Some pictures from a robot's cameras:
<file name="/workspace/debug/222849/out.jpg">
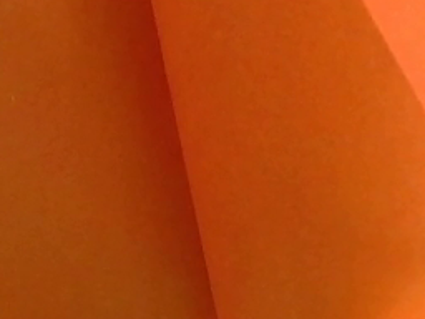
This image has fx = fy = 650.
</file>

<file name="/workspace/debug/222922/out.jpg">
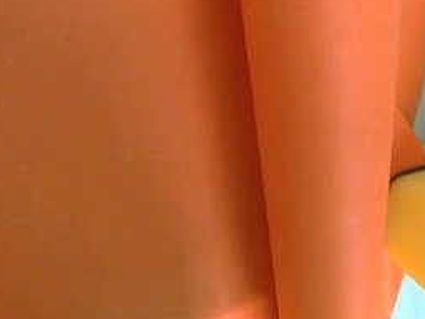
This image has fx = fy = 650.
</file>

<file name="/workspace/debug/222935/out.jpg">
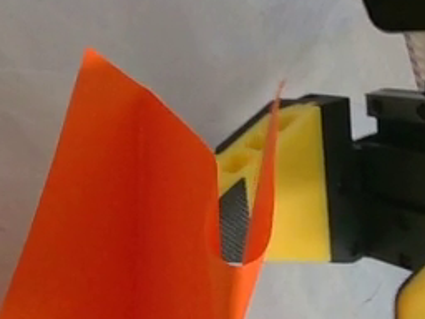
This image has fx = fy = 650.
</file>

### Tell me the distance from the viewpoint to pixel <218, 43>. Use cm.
29.9

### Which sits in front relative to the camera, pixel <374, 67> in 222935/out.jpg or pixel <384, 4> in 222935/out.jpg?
pixel <384, 4> in 222935/out.jpg

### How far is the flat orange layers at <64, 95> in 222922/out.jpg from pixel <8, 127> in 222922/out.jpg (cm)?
0.7

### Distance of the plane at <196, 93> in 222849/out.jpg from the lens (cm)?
7.8

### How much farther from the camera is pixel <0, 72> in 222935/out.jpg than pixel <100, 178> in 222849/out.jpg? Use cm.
11.5

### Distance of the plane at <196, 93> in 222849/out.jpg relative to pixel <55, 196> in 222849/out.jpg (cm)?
2.0

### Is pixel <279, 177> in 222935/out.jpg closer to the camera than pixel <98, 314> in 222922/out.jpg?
no

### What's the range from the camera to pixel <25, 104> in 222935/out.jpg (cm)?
19.8

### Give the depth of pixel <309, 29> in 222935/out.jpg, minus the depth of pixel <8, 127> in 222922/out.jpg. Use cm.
32.2

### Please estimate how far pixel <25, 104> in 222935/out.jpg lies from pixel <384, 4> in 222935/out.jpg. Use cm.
11.4

